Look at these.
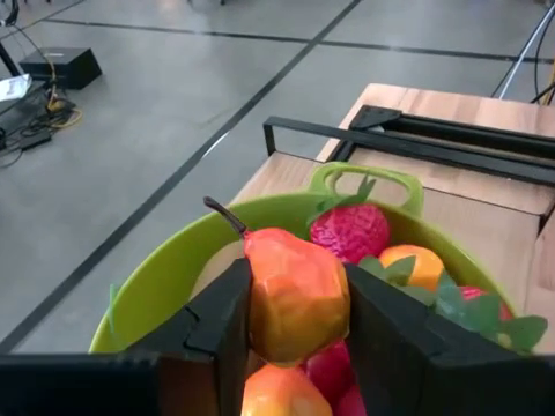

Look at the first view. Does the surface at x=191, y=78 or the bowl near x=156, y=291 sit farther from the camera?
the surface at x=191, y=78
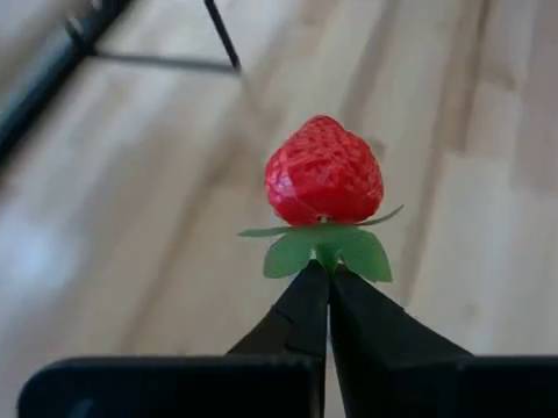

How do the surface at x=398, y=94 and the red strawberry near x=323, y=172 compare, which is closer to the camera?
the red strawberry near x=323, y=172
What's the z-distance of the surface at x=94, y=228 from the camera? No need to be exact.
314 mm
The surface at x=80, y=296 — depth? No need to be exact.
285 mm
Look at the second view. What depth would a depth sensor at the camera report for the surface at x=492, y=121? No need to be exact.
270 mm
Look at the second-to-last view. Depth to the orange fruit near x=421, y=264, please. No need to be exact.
147 mm
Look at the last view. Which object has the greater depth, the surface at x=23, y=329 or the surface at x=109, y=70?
the surface at x=109, y=70
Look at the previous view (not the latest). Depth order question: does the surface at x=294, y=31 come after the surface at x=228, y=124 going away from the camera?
yes
